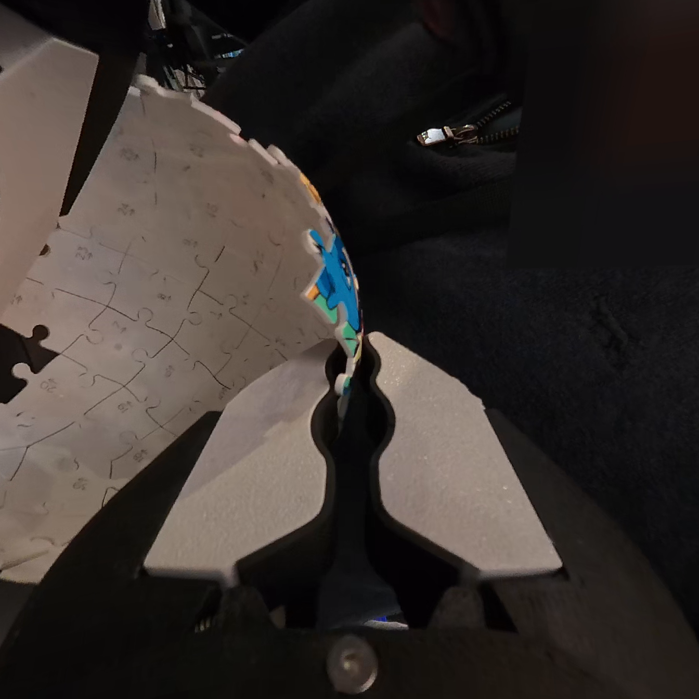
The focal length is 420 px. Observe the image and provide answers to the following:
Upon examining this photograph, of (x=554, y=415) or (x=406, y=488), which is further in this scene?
(x=554, y=415)

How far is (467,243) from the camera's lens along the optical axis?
199 mm

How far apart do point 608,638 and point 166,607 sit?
59mm

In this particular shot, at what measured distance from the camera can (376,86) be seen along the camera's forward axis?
0.217 meters

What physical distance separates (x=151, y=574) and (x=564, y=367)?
0.167 meters

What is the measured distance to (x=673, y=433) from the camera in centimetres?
16.1

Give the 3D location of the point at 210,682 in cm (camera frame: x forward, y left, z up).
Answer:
(4.5, 1.6, -3.8)

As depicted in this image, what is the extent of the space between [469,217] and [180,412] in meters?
0.155

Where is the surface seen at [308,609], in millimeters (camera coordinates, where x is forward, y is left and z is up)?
(230, 23, -149)

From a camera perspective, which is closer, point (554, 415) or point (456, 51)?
point (456, 51)

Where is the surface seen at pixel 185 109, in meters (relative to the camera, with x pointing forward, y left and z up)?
(0.119, 0.045, 0.065)

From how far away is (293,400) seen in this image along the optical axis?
3.80 inches

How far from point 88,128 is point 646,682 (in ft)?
0.467

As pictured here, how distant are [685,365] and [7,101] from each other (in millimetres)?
218

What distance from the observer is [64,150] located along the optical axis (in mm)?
98

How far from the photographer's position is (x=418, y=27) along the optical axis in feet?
0.693

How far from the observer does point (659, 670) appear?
0.161ft

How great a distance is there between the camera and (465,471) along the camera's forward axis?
7.7cm

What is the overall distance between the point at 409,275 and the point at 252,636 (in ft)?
0.572

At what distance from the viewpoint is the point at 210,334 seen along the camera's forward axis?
0.583 ft
